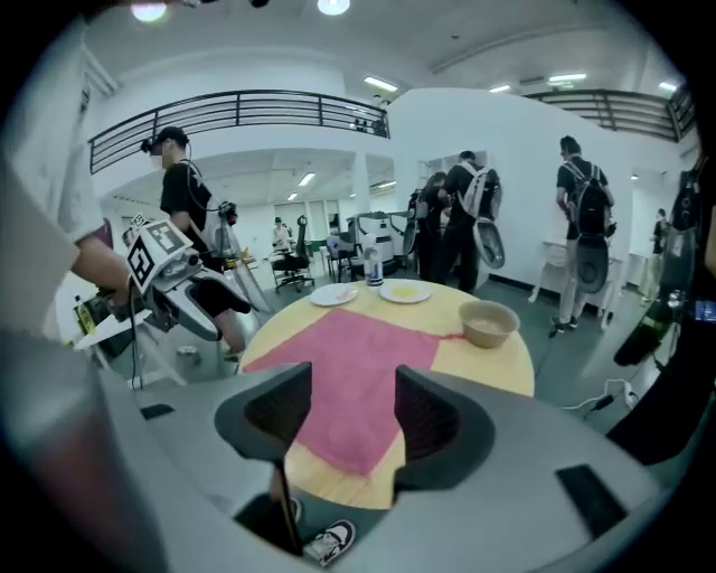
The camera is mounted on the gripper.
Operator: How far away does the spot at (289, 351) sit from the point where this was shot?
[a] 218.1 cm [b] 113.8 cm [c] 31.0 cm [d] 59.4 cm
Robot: c
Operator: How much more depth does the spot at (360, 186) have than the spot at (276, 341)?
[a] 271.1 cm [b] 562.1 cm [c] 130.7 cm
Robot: a
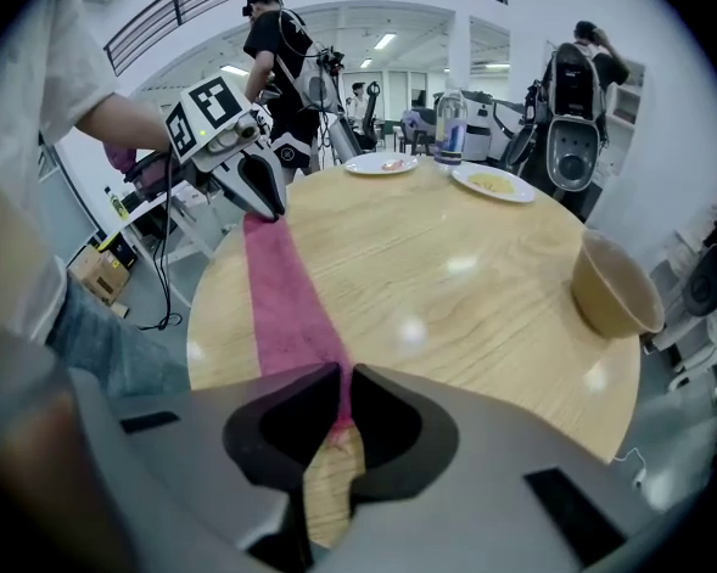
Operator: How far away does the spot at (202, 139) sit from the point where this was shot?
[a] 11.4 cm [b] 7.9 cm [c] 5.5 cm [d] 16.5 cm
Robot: a
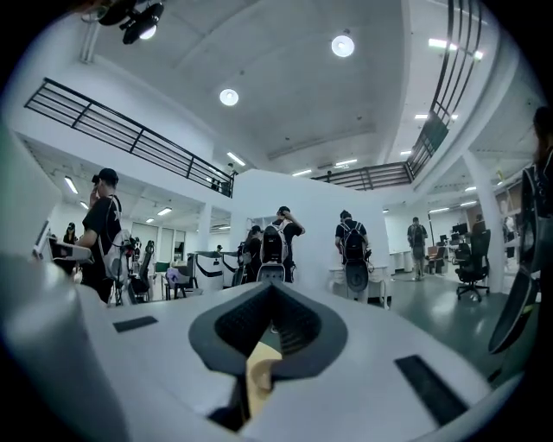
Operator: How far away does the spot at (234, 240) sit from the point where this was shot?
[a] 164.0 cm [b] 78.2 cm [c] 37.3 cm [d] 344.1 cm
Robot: d
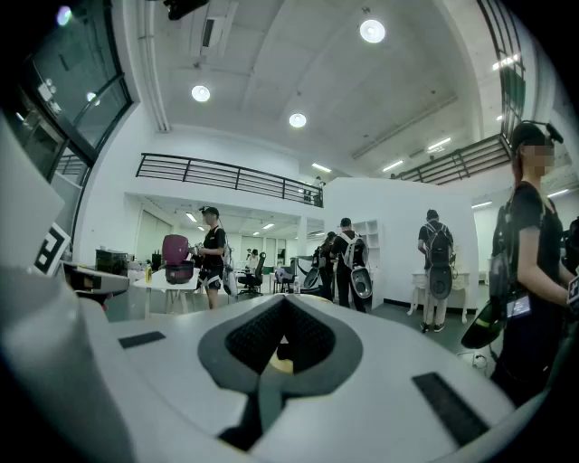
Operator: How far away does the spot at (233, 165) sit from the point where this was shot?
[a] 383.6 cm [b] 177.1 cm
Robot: a
